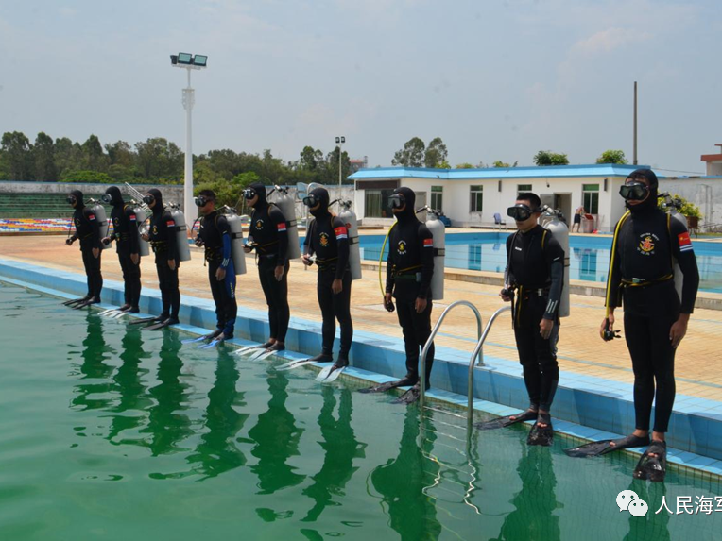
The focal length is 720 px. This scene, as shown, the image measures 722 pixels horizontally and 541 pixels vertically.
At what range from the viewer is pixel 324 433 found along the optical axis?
217 inches

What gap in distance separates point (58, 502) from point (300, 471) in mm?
1480

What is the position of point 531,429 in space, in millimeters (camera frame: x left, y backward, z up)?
(-1292, -5448, -1203)

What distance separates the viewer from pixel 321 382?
7030 mm

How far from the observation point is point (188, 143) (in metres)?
31.8

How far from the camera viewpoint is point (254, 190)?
26.0ft

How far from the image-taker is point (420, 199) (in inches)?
1584

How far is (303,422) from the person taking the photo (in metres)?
5.79

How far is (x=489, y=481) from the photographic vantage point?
14.9 feet

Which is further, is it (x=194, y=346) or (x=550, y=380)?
(x=194, y=346)

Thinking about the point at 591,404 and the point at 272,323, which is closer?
the point at 591,404

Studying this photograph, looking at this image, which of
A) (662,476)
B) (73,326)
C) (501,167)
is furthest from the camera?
(501,167)

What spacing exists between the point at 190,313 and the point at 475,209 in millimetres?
31698

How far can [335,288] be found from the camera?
7.08 meters

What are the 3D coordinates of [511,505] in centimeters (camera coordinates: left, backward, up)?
(-88, -418, -137)

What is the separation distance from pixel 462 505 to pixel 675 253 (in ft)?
6.79

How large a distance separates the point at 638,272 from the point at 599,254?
2030 cm

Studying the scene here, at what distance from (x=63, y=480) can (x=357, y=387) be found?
3003 mm

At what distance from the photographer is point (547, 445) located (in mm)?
5136

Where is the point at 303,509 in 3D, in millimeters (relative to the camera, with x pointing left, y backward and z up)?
(332, -4148, -1385)

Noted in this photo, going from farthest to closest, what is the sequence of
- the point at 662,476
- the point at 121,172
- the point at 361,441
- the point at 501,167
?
1. the point at 121,172
2. the point at 501,167
3. the point at 361,441
4. the point at 662,476

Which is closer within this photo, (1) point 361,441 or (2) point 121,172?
(1) point 361,441

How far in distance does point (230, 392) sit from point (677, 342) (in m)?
3.90
